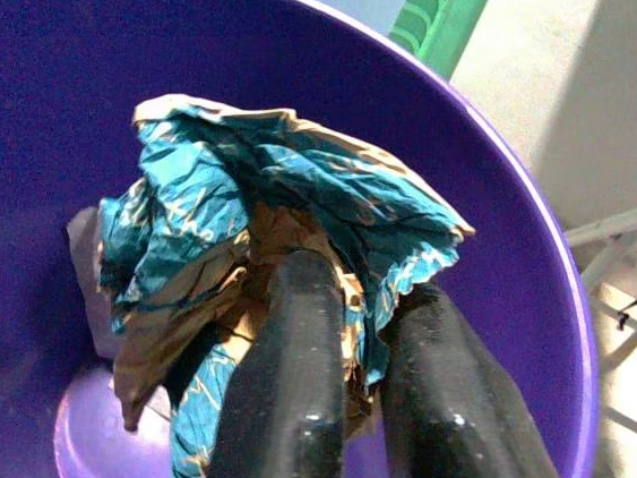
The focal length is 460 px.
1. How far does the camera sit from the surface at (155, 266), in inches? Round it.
About 4 inches from the camera.
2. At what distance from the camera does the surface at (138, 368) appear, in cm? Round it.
Close to 13 centimetres.
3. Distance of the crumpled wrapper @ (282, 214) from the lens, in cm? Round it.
About 12 centimetres.
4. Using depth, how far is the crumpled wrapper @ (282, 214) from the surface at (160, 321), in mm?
~43 millimetres
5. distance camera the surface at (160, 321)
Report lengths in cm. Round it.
The depth is 12 centimetres.
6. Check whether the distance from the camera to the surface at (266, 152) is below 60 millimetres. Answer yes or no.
No
